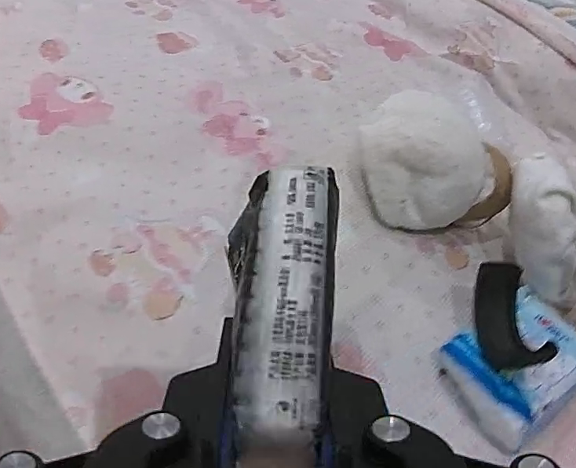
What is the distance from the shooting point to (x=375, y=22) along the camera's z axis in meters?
0.410

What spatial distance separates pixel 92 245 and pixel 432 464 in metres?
0.174

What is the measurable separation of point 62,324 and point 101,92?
0.496ft

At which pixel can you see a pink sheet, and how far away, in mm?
(198, 45), 319 mm

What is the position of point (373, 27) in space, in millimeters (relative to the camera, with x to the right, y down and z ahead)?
(77, -182, 397)

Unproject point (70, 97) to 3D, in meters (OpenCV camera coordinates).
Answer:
(-0.129, -0.080, 0.258)

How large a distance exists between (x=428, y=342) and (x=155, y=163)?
0.512 feet

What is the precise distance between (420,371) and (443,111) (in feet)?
0.409

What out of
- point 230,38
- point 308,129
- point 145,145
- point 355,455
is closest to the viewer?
point 355,455

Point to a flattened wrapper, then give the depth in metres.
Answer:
[289, 297], 0.099 metres

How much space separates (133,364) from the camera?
0.171m

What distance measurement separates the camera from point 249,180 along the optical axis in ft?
0.790

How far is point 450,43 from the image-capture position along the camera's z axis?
0.392 m

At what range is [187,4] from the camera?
36.1 centimetres

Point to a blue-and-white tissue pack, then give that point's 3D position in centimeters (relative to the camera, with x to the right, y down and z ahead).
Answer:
(521, 384), at (9.4, 6.1, 17.2)

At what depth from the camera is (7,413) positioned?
18.5 cm

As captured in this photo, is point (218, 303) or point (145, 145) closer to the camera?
point (218, 303)

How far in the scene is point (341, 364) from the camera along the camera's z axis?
184mm

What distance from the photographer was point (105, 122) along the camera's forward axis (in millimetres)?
249

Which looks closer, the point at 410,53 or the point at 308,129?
the point at 308,129
